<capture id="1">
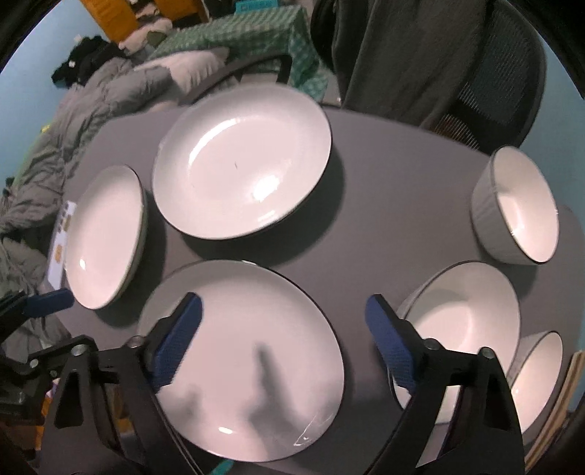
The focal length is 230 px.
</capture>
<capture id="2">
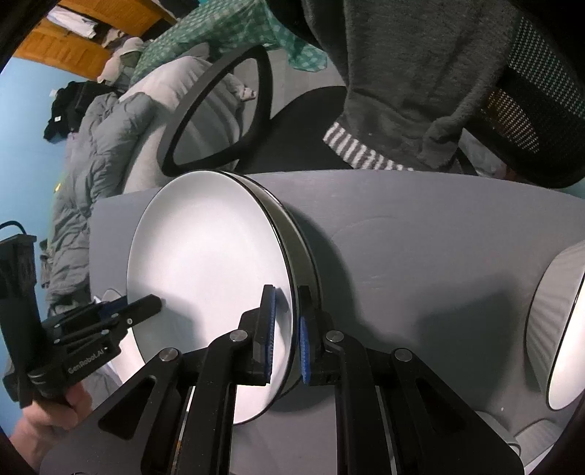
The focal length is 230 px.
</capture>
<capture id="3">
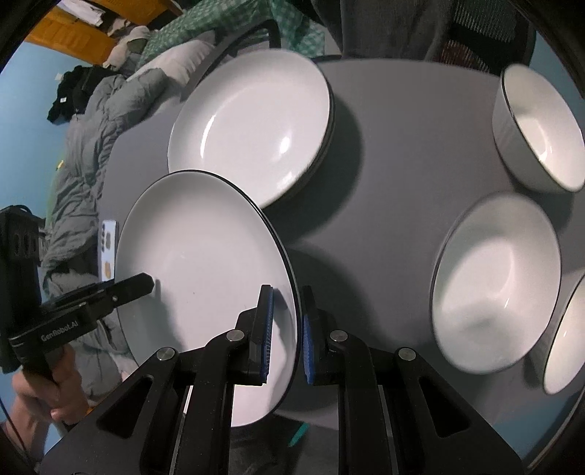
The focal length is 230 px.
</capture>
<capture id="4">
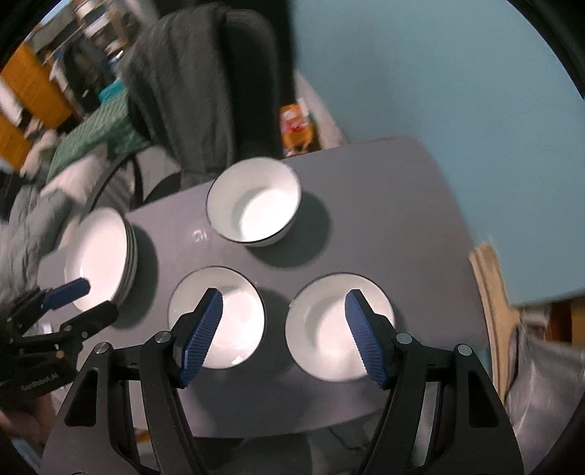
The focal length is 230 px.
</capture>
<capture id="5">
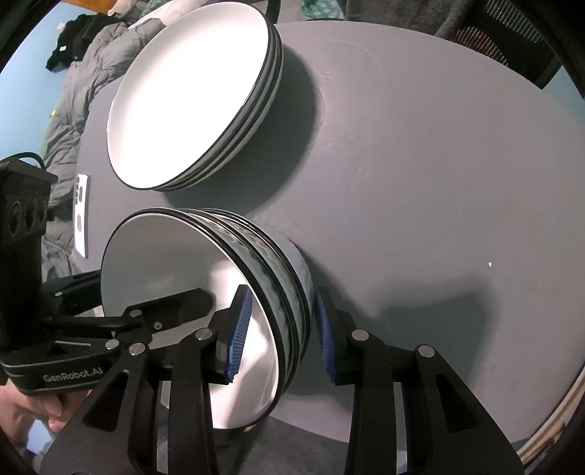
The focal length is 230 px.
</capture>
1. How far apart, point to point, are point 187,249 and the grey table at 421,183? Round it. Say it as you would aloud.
fifteen centimetres
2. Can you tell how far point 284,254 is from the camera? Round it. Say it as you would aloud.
eleven centimetres
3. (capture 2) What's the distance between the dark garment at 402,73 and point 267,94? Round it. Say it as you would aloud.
twenty-six centimetres
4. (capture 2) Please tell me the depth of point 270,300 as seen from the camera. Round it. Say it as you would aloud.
ten centimetres
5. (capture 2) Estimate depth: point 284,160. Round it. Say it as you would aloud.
thirty-seven centimetres
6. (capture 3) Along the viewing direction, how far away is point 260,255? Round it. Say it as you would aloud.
thirteen centimetres
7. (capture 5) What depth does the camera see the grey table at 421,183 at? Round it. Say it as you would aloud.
twelve centimetres
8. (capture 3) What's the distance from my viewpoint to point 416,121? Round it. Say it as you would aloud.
fourteen centimetres
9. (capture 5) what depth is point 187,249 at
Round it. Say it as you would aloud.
fourteen centimetres
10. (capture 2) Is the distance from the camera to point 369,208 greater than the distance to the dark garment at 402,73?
no
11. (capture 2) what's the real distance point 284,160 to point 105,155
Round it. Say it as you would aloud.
sixty-six centimetres
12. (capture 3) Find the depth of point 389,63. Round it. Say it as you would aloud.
fifteen centimetres
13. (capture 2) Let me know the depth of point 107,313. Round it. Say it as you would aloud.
fifteen centimetres
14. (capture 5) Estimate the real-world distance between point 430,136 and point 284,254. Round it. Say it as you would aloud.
twelve centimetres
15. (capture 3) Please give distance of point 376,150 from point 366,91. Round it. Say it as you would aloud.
six centimetres
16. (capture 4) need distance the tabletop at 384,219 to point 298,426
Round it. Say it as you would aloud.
twenty-seven centimetres
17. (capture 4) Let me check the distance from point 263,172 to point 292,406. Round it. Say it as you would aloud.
twenty-seven centimetres
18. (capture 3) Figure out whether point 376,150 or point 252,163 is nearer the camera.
point 376,150
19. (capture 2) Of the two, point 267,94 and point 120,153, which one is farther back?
point 120,153
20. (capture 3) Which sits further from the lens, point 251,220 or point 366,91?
point 366,91
